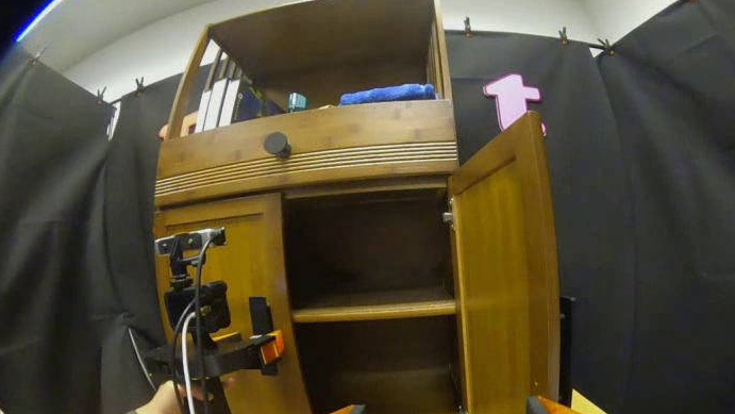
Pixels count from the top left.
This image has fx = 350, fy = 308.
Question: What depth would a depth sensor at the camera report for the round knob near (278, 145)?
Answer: 49.5 cm

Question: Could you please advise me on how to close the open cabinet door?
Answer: Please push the door gently by its free edge and keep fingers and the gripper clear of the hinge side.

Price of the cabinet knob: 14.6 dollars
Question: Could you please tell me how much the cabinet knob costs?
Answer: 14.6 dollars

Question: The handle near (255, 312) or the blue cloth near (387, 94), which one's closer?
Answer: The handle

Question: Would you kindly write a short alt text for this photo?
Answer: A wooden cabinet with one door open stands in front of black curtains, with a gripper device held nearby.

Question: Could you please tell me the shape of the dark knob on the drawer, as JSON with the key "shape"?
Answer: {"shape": "round"}

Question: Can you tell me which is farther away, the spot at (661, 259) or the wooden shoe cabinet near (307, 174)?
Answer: The spot at (661, 259)

